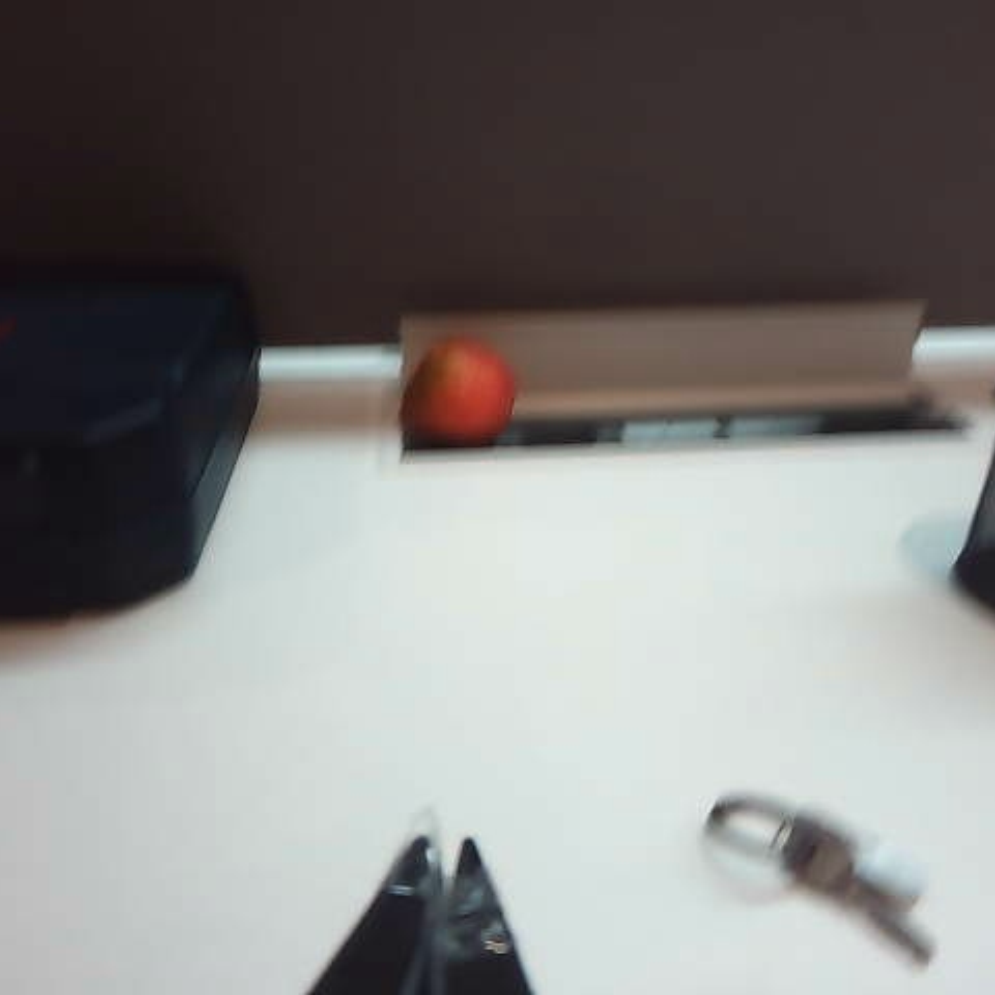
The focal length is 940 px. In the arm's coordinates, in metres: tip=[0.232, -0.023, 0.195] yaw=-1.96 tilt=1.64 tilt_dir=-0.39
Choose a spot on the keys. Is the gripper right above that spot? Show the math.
Keys: pixel (815, 850)
Going straight down, the gripper lands: below the image
Offset right in the image ≈ 0.098 m
Offset up in the image ≈ 0.169 m
Image right, in the arm's axes = (cos(yaw), sin(yaw)) = (cos(-1.96), sin(-1.96)) = (-0.379, -0.925)
Image up, in the arm's axes = (-sin(yaw), cos(yaw)) = (0.925, -0.379)
Move = offset right × image right + offset up × image up = 0.098 × (-0.379, -0.925) + 0.169 × (0.925, -0.379) = (0.119, -0.155) m
New position = tip + move = (0.232, -0.023) + (0.119, -0.155) = (0.351, -0.178) m
Distance to move = √(0.119² + (-0.155)²) = 0.195 m
Lined up (within 0.02 m)? 0.195 ≥ 0.02, so no
